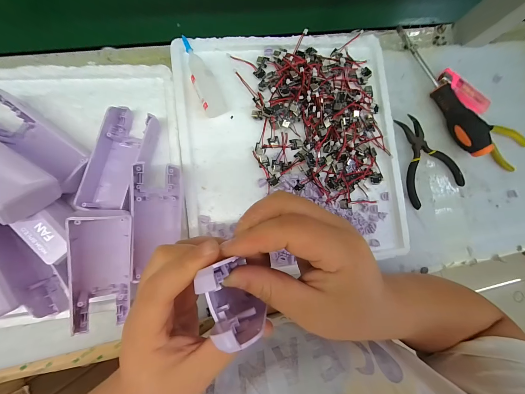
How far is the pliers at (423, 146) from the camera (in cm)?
30.6
